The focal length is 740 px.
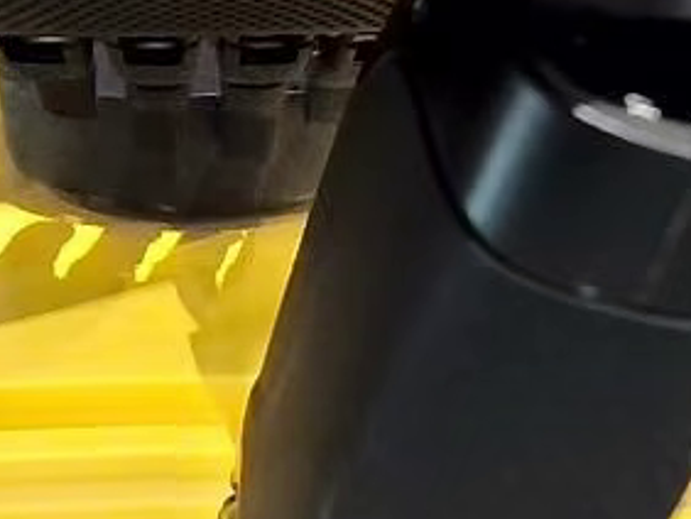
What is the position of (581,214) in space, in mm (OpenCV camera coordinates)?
(15, -3, 52)

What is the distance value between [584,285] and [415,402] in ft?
0.052

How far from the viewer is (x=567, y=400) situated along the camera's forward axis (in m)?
0.060

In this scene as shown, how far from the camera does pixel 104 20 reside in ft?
0.265

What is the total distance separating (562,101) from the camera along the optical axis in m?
0.050

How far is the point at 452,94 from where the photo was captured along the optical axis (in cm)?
5.5

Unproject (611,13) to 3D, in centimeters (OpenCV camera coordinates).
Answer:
(1.8, -1.7, 5.4)

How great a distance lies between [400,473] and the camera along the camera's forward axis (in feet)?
0.213

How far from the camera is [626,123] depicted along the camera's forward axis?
0.050 metres

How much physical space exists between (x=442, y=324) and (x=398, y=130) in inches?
0.59

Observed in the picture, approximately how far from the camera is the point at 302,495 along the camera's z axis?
70mm

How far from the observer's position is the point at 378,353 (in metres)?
0.062

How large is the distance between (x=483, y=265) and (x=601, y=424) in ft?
0.052

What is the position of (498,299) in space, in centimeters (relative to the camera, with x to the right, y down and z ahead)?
(1.0, 0.3, 5.6)

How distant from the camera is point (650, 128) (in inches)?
1.98

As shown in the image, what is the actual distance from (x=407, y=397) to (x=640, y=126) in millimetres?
26
